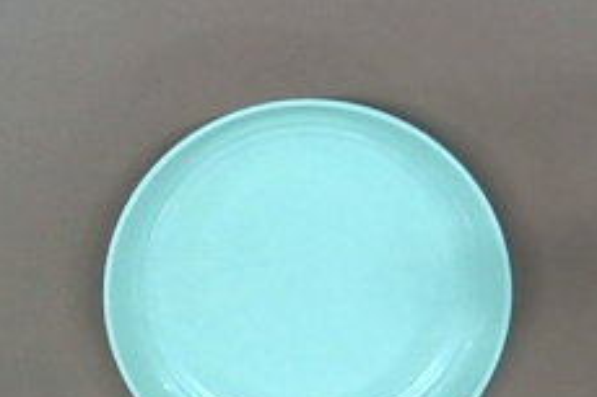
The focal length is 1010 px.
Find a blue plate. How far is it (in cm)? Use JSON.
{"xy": [307, 286], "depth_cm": 50.9}
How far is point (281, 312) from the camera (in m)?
0.51
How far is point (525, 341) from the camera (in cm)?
52.1
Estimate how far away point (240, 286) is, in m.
0.51
